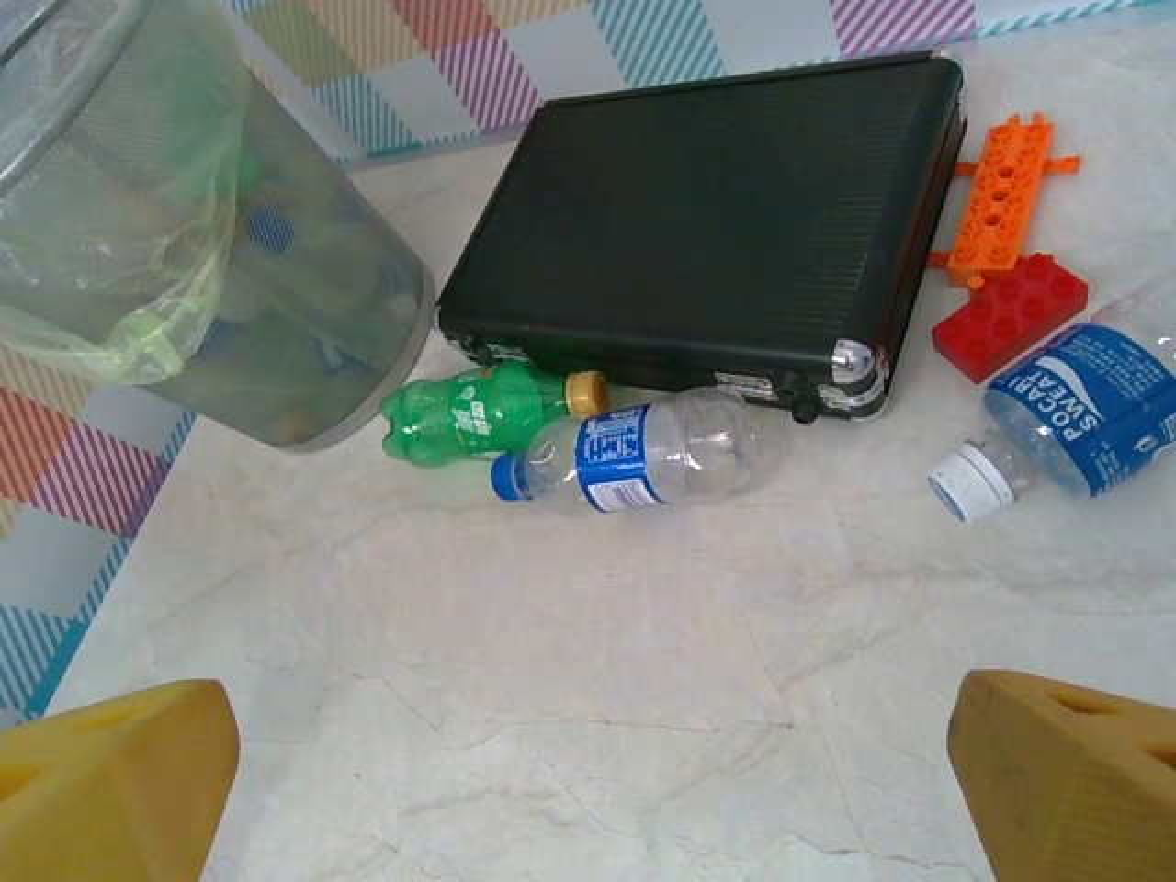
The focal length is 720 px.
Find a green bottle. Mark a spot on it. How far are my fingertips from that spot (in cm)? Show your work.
Where the fingertips would meet: at (590, 715), depth ≈ 9.3 cm
Green bottle: at (474, 414), depth ≈ 44.7 cm
Forward = object depth - fingertip depth = 44.7 - 9.3 = 35.4 cm
Right of the fingertips ≈ -6.6 cm
Down from the fingertips ≈ -5.3 cm
Total distance = √(forward² + right² + down²) = √(35.4² + (-6.6)² + (-5.3)²) = 36.4 cm
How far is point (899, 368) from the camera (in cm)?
38.8
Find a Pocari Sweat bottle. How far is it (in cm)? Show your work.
Pixel: (1085, 412)
Opposite edges: (1028, 354), (1114, 484)
Span in the image = √((1114 - 1028)² + (484 - 354)²) = 156 px
Physical span ≈ 6.1 cm
Distance from the camera = focal length · physical span / span in the image = 720 · 6.1 / 156 = 28.2 cm
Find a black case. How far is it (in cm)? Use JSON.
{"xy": [728, 230], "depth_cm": 40.3}
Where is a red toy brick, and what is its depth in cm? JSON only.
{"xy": [1022, 304], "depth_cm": 34.9}
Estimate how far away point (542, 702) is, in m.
0.40
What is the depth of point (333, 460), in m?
0.59
